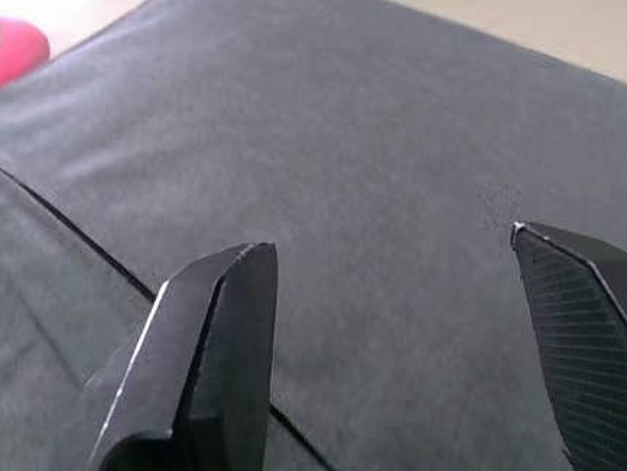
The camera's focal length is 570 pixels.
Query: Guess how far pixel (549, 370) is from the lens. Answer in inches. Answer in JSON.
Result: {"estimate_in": 3.4}
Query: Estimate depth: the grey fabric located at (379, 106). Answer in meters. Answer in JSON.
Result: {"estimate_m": 0.229}
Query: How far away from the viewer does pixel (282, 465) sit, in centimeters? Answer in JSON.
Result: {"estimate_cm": 13.9}
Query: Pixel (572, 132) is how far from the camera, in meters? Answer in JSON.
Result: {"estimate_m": 0.204}
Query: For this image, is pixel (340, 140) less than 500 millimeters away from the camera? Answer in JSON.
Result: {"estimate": true}
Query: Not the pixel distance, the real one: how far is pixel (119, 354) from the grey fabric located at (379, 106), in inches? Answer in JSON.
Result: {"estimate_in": 7.2}
